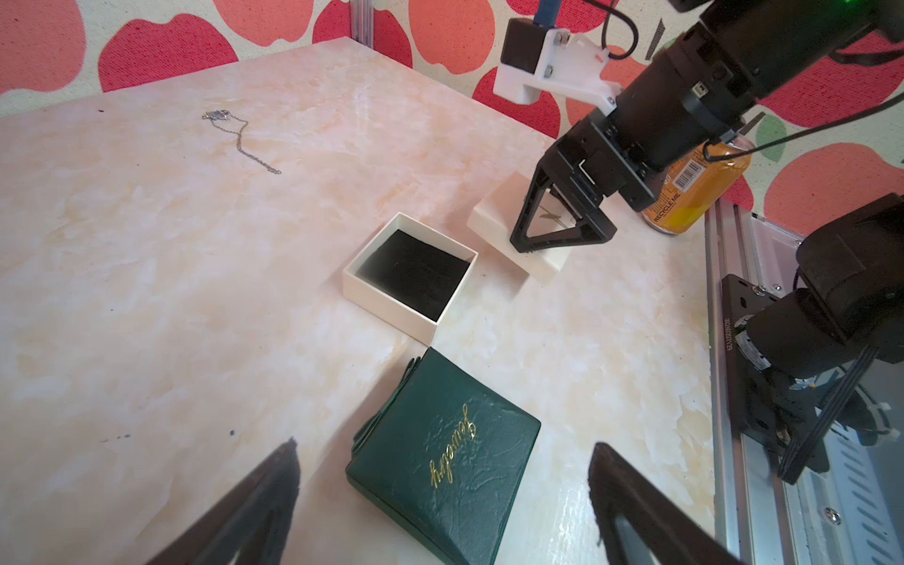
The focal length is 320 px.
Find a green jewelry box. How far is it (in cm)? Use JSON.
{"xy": [440, 452], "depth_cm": 17.7}
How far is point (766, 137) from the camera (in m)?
0.456
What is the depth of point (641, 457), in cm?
23.5
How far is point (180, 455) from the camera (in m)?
0.183
